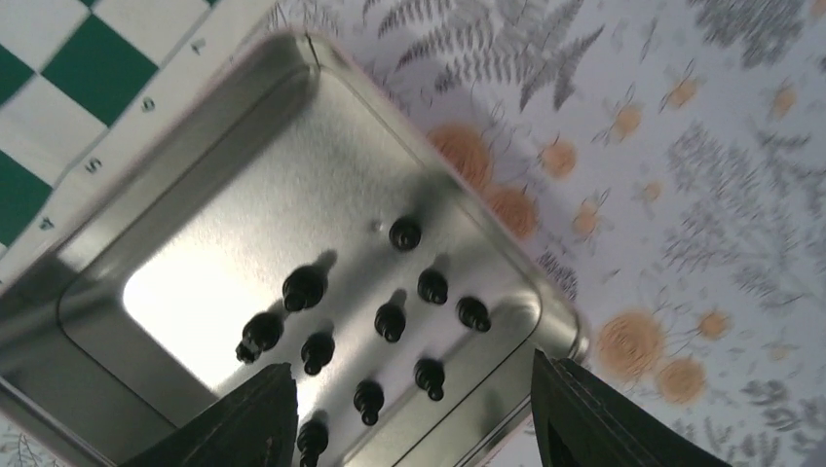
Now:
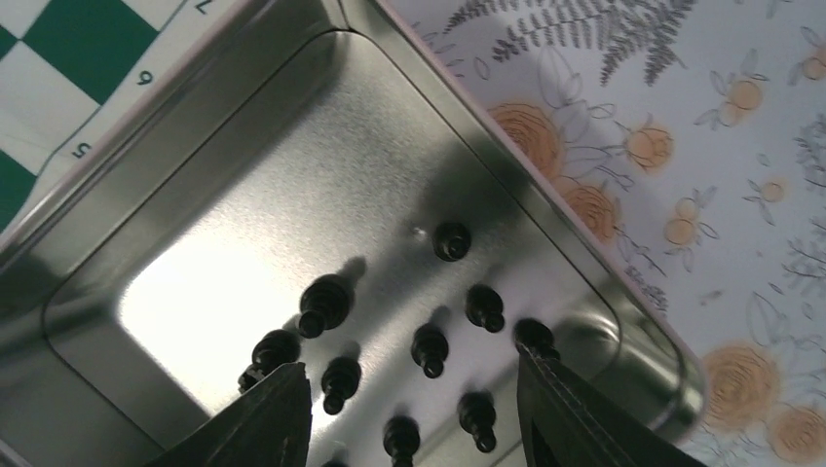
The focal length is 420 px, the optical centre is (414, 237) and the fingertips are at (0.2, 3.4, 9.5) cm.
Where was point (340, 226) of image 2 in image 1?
[314, 225]
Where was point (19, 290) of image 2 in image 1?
[40, 285]
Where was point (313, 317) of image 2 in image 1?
[295, 295]
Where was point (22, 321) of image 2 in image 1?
[40, 311]
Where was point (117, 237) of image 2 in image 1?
[124, 238]
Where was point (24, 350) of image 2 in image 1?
[41, 337]
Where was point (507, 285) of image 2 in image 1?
[451, 270]
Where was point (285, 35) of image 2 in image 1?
[269, 73]
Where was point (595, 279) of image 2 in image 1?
[521, 264]
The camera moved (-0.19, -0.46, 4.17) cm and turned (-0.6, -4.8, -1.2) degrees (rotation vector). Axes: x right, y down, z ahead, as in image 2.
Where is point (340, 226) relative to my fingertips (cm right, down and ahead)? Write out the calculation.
In image 1: (314, 225)
Lens distortion: small
Corrected for the turn = (314, 225) rotated by (0.6, 4.8, 1.2) degrees = (351, 219)
Disparity in x = 351 - 340 = 11 px
Pixels from centre = 351 - 414 = -63 px
Depth = (focal length · move right - pixels from centre · move ahead) / disparity = (420 · (-0.19) - (-63) · 4.17) / 11 = (-79.8 - (-262.71)) / 11 = 182.91 / 11 = 16.6 cm
Right of the camera = (x - centre x) · depth / focal length = (340 - 414) · 16.6 / 420 = -2.9 cm
Down from the camera = (y - centre y) · depth / focal length = (226 - 237) · 16.6 / 420 = -0.4 cm
From the fingertips = (right, down, depth) - fingertips = (-2.9, -0.4, 16.6) - (0.2, 3.4, 9.5) = (-3.1, -3.8, 7.1) cm
Between the fingers? no
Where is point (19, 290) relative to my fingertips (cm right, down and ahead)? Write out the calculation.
In image 1: (40, 285)
Lens distortion: small
Corrected for the turn = (40, 285) rotated by (0.6, 4.8, 1.2) degrees = (98, 271)
Disparity in x = 98 - 19 = 79 px
Pixels from centre = 98 - 414 = -316 px
Depth = (focal length · move right - pixels from centre · move ahead) / disparity = (420 · (-0.19) - (-316) · 4.17) / 79 = (-79.8 - (-1317.72)) / 79 = 1237.92 / 79 = 15.7 cm
Right of the camera ≈ -15.0 cm
Down from the camera ≈ 2.0 cm
From the fingertips = (right, down, depth) - fingertips = (-15.0, 2.0, 15.7) - (0.2, 3.4, 9.5) = (-15.2, -1.4, 6.2) cm
Between the fingers? no
